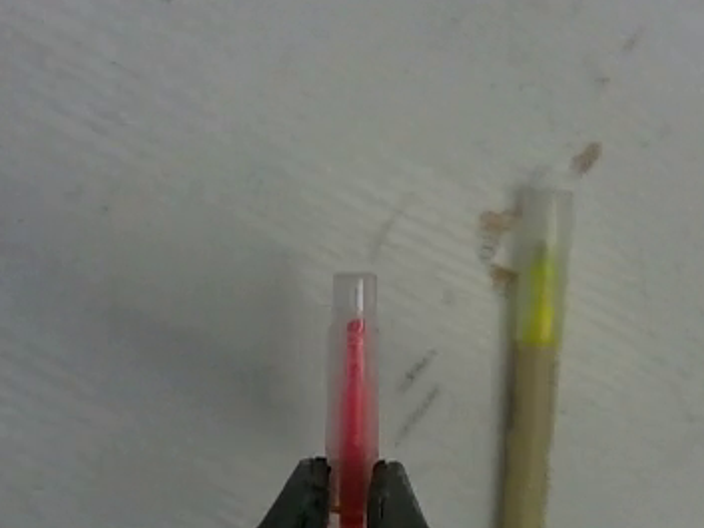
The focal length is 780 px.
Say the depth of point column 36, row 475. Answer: The z-distance from the camera to point column 36, row 475 is 18.2 centimeters.
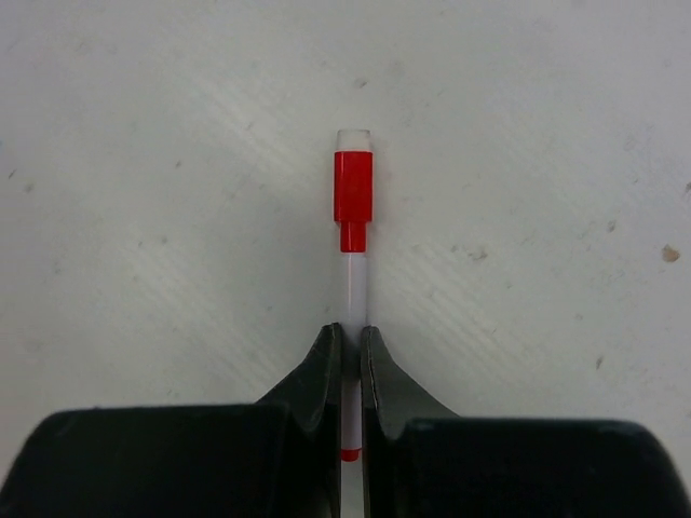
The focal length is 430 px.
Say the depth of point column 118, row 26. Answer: The z-distance from the camera to point column 118, row 26 is 14.9 centimeters.
